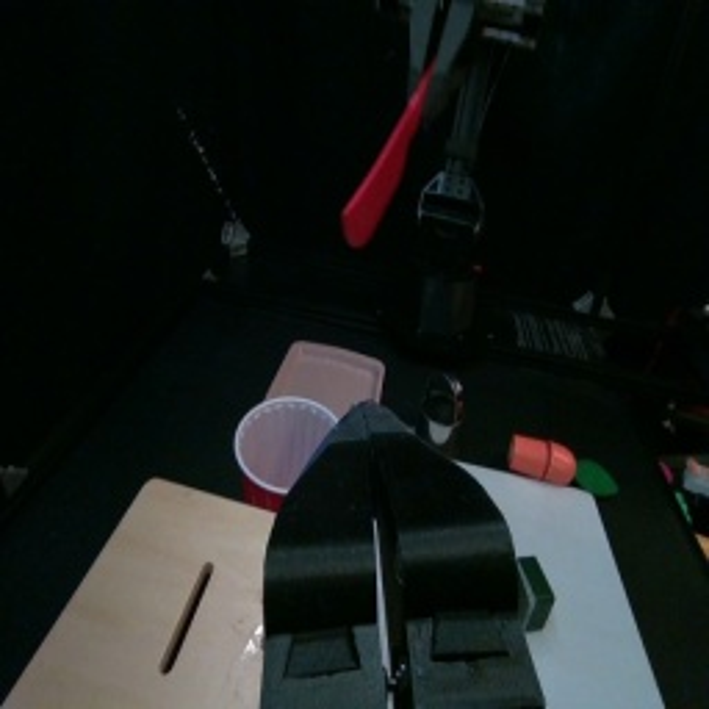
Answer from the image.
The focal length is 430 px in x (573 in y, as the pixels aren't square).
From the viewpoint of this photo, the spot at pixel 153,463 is 44.3 cm away.
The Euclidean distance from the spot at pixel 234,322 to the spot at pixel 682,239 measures 75.2 cm.
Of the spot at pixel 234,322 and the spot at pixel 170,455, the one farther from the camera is the spot at pixel 234,322.
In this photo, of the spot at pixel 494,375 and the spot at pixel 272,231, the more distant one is the spot at pixel 272,231.
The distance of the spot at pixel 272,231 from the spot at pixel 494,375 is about 48.8 cm.
